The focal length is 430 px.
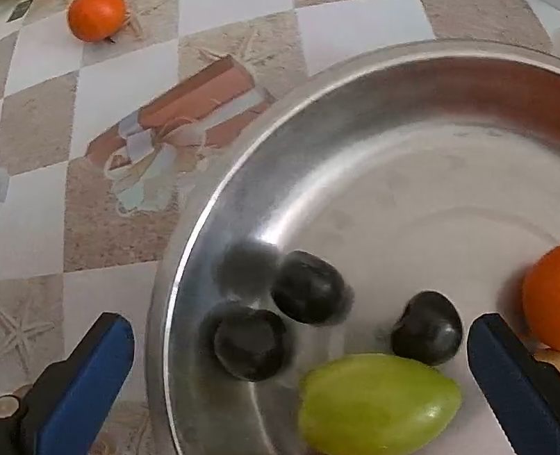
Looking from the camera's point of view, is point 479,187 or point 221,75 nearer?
point 479,187

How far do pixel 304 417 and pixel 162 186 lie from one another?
4.76 inches

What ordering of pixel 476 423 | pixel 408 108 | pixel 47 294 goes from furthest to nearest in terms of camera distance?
pixel 47 294 → pixel 408 108 → pixel 476 423

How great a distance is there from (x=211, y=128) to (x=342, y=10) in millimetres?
94

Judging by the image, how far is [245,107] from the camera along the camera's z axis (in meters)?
0.196

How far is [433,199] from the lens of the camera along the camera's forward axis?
16.8 centimetres

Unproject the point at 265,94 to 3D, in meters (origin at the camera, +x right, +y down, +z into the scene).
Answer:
(-0.007, -0.063, 0.196)

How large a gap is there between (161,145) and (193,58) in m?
0.052

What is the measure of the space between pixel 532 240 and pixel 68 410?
17.2 cm

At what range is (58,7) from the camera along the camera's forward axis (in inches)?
9.87

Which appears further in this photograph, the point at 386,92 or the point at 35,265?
the point at 35,265

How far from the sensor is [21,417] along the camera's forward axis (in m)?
0.068

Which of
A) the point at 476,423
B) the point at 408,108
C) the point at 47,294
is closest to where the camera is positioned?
the point at 476,423

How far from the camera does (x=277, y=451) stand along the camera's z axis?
0.152 metres

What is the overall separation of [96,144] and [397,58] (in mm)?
156

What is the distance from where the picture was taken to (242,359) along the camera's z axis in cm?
14.8

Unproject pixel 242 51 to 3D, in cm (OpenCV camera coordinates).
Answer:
(-2.0, -9.0, 20.5)

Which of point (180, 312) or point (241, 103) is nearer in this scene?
point (180, 312)

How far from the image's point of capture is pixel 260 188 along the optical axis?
16.2cm

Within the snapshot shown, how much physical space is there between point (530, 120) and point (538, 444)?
139 millimetres

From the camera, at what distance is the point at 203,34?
0.703 ft

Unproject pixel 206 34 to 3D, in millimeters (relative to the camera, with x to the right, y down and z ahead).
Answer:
(-41, -105, 214)

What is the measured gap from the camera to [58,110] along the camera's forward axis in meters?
0.222
